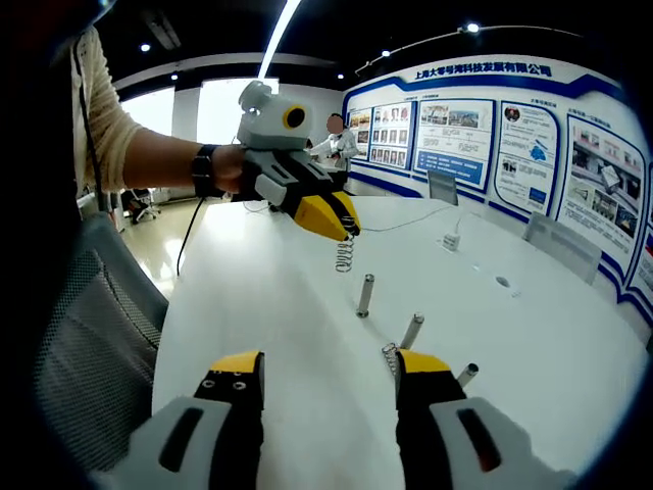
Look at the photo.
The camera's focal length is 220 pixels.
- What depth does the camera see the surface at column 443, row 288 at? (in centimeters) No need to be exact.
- 33 centimeters
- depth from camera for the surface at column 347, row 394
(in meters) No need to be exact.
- 0.16 meters
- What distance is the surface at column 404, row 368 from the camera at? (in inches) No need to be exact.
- 3 inches
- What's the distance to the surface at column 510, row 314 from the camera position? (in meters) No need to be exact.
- 0.26 meters
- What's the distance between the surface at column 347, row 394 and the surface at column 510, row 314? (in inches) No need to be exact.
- 12 inches
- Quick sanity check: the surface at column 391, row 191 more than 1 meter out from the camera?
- yes
